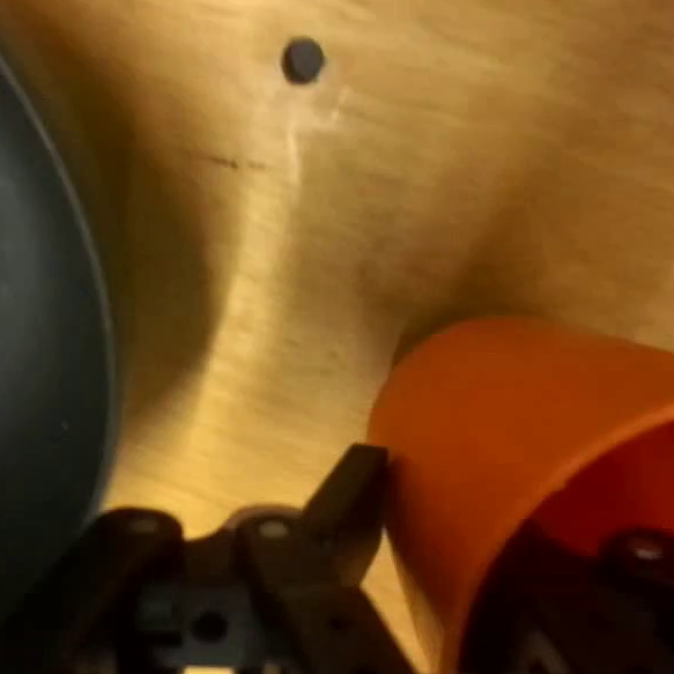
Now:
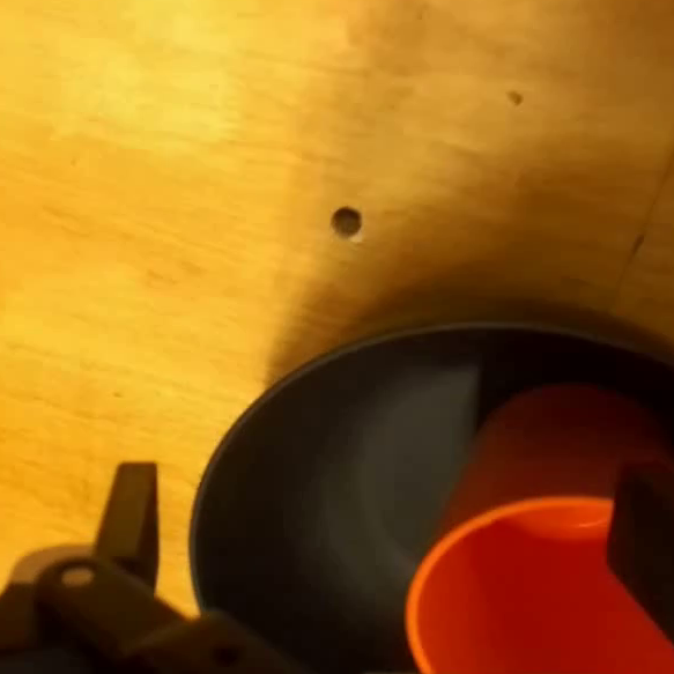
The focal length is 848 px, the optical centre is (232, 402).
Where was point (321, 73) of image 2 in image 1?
out of view
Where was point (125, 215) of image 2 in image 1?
out of view
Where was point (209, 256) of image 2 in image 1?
out of view
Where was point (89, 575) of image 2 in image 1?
on the gripper
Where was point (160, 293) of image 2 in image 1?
out of view
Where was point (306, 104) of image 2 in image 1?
out of view
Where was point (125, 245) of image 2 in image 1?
out of view
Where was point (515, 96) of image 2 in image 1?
out of view
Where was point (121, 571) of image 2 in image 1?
on the gripper
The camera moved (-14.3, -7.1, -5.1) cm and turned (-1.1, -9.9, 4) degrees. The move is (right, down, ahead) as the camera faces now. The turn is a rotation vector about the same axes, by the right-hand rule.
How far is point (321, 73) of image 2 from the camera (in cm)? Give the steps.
Match in image 1: out of view, so can't triangulate
Depth: about 24.0 cm
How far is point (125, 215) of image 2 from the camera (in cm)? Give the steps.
Match in image 1: out of view, so can't triangulate
Depth: about 28.1 cm
